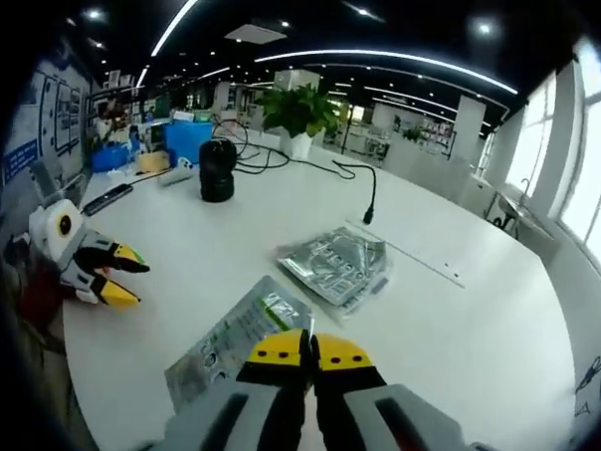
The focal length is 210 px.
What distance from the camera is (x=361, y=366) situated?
0.228 ft

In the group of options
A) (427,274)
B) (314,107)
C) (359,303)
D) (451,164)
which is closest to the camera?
(359,303)

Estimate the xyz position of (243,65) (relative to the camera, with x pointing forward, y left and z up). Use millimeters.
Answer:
(4735, 1804, 4719)

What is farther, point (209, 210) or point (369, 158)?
point (369, 158)

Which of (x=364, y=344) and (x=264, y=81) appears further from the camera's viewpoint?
(x=264, y=81)

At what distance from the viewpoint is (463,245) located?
1.398 feet

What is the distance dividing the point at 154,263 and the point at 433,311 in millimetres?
436

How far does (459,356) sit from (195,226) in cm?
48.0

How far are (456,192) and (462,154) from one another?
434.0 cm

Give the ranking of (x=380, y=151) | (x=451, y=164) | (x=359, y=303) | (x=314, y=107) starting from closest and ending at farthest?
1. (x=359, y=303)
2. (x=314, y=107)
3. (x=451, y=164)
4. (x=380, y=151)

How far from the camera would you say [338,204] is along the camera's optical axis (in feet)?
1.69

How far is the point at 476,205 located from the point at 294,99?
261.5cm

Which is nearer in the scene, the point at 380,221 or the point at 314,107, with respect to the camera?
the point at 380,221

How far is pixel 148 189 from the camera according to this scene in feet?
1.54

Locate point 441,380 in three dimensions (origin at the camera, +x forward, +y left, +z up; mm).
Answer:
(156, -163, -186)

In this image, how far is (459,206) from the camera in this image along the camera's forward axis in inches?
27.44

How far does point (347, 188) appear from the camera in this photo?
2.042 ft

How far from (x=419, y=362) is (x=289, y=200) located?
16.59 inches

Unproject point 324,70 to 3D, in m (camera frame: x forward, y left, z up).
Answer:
(4.640, -0.567, 4.297)

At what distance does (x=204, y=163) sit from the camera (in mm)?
408

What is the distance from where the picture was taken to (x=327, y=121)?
74.2cm

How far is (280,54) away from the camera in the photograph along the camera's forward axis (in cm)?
397.6

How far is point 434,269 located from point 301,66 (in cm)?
636.2
